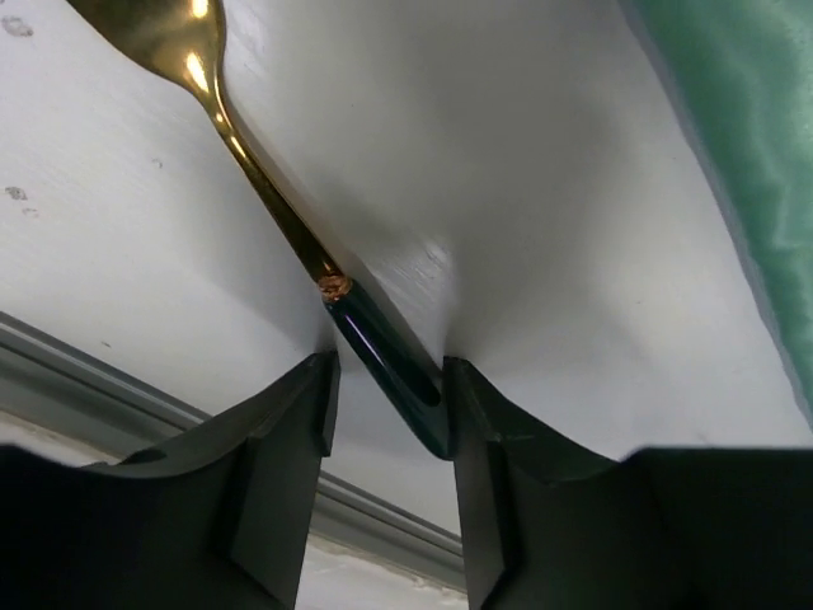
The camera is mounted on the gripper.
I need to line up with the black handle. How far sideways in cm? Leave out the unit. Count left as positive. -0.7
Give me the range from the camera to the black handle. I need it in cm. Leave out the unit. 14.6
